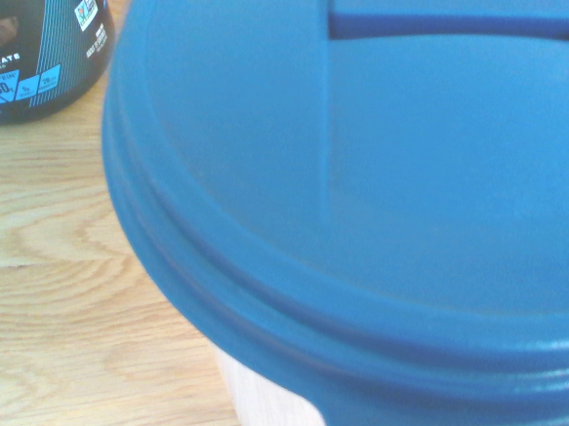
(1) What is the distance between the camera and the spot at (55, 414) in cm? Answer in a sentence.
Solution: The depth is 26.5 cm.
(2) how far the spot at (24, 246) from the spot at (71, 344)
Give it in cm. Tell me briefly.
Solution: Looks like 6.3 cm.
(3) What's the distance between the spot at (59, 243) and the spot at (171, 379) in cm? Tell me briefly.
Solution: Somewhere around 9.7 cm.
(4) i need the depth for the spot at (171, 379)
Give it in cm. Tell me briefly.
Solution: Maybe 27.4 cm.
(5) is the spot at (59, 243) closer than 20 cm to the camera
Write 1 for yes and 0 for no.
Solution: 0
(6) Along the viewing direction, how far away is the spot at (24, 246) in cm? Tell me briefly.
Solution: Looks like 31.1 cm.
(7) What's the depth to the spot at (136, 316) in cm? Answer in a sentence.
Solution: I'd estimate 29.0 cm.
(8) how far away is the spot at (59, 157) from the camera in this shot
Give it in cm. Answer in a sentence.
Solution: The spot at (59, 157) sits about 34.1 cm away.
